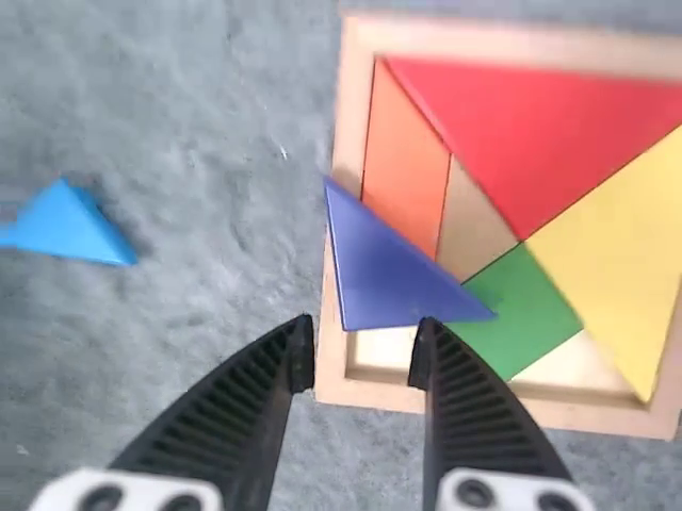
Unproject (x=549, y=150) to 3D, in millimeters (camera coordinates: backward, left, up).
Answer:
(-143, -58, 31)

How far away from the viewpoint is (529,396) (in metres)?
0.162

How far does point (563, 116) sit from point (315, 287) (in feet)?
0.309

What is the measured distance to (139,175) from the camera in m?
0.162

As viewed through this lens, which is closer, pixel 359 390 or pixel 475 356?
pixel 475 356

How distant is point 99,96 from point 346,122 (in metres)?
0.082

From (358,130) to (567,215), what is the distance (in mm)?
69

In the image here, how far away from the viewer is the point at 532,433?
0.088 metres

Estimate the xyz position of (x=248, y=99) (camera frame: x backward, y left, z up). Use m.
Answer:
(-0.155, 0.033, 0.050)

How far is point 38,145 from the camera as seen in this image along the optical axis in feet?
0.531

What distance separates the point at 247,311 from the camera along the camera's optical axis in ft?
0.558

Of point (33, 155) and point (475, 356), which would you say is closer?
point (475, 356)

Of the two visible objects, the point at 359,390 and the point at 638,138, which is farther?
the point at 359,390

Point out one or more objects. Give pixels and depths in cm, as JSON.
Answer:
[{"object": "square wooden tray", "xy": [352, 127], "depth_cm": 14.7}, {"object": "red triangle", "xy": [544, 127], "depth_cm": 14.2}, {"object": "yellow triangle", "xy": [628, 256], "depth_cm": 14.9}, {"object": "dark blue triangle", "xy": [388, 277], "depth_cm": 14.8}]

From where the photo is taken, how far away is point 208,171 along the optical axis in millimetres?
161

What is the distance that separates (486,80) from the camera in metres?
0.140

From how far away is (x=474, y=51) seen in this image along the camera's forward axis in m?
0.138

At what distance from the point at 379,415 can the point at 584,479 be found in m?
0.077
